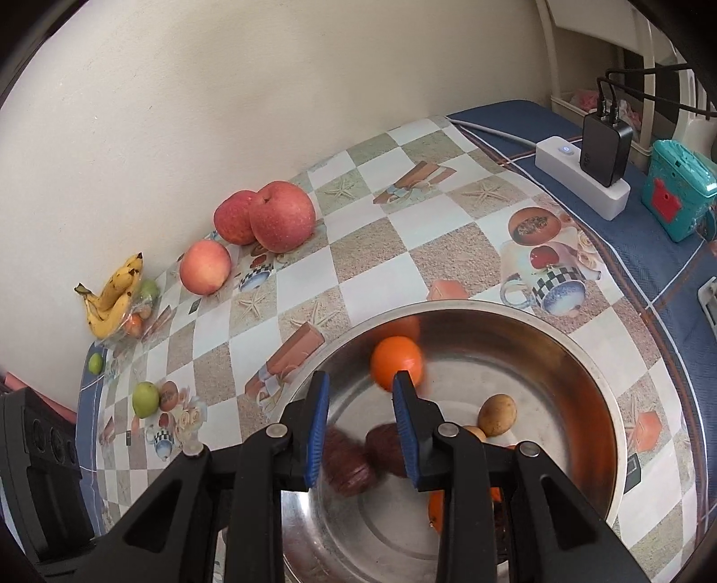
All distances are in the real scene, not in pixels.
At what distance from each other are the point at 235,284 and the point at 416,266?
0.742 ft

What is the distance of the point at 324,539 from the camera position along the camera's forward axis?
14.7cm

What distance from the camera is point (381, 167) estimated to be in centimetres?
32.7

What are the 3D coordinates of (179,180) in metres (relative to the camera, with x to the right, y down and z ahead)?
(-0.288, -0.208, 0.343)

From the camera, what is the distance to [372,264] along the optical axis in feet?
0.799

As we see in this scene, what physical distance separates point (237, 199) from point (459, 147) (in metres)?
0.300

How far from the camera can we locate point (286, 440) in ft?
0.248

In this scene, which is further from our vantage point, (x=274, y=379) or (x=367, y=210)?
(x=367, y=210)

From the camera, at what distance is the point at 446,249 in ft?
0.722

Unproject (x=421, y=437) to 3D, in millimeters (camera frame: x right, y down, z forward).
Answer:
(19, 39, 76)

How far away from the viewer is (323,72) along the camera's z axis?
0.912 ft

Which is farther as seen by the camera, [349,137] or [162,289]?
[162,289]

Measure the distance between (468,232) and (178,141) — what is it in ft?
1.368

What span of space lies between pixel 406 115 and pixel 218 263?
0.357 m

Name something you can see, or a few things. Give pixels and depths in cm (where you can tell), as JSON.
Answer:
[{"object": "teal box", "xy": [676, 189]}, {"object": "green pear", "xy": [146, 398], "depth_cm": 26.1}, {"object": "steel bowl", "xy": [596, 390]}]

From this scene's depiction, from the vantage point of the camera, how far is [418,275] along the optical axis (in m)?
0.220

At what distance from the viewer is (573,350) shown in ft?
0.413

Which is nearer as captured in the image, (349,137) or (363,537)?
(363,537)
